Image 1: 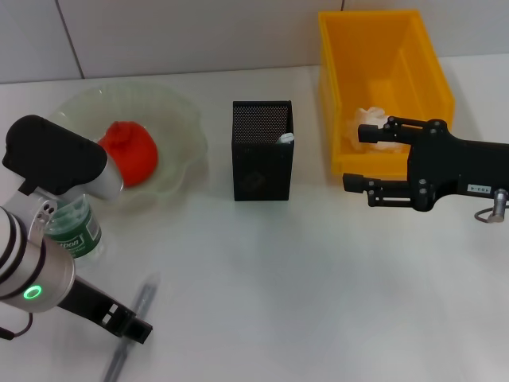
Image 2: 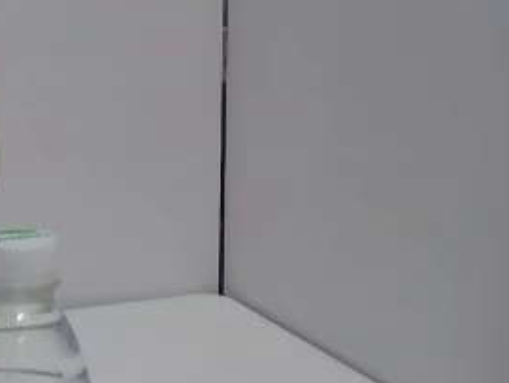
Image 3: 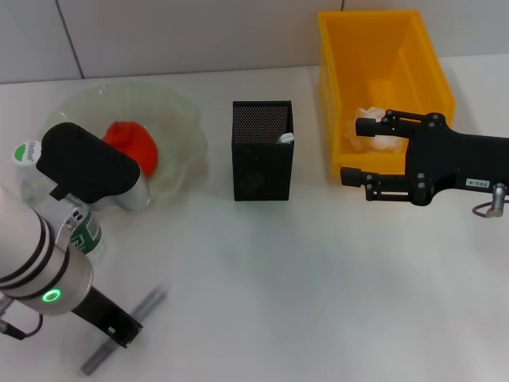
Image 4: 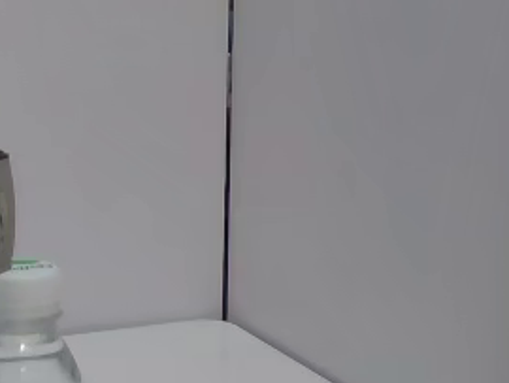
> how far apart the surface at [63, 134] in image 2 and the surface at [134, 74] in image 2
About 7.6cm.
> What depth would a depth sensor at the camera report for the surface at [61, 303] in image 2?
About 93.0cm.
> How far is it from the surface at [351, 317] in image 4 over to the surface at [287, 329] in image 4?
About 9.4cm.
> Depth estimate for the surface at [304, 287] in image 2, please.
About 87.0cm.
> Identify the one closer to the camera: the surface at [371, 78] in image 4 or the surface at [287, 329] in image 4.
The surface at [371, 78] in image 4.
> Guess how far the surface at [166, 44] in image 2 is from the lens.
About 92.1cm.
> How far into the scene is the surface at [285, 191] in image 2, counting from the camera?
About 88.3cm.
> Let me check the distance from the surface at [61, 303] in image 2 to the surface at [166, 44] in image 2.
About 22.8cm.
